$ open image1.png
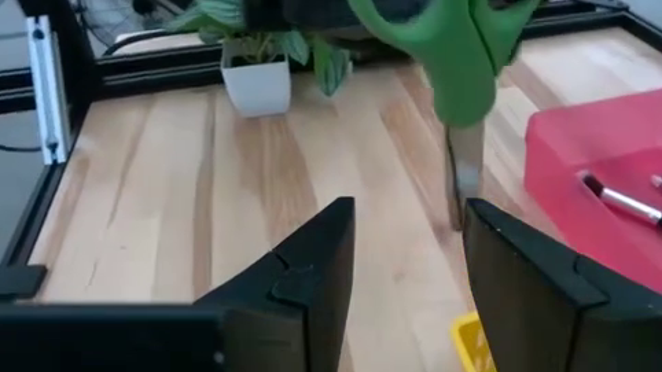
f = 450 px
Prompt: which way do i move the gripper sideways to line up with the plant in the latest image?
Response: left

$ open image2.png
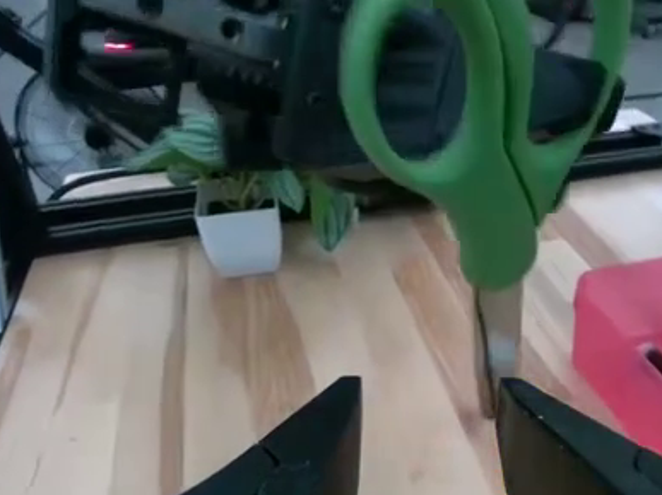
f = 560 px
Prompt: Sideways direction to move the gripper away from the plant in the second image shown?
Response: right

